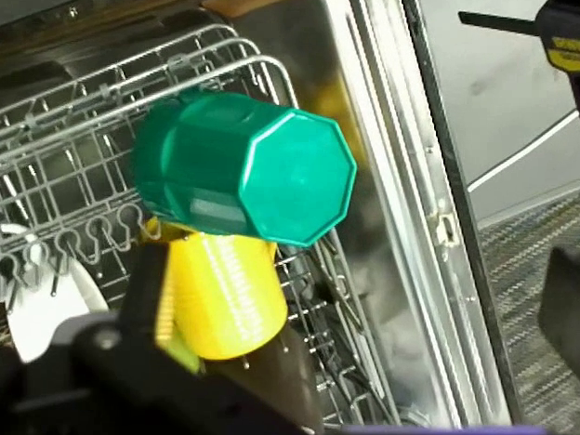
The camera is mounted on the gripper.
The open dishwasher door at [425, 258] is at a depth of 63.6 cm.
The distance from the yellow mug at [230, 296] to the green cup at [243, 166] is 17.7 cm.
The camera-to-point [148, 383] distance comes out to 9.8 cm.
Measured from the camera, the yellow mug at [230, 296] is 47.2 cm away.
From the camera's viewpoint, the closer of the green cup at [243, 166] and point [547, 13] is the green cup at [243, 166].
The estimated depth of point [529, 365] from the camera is 153.1 cm.
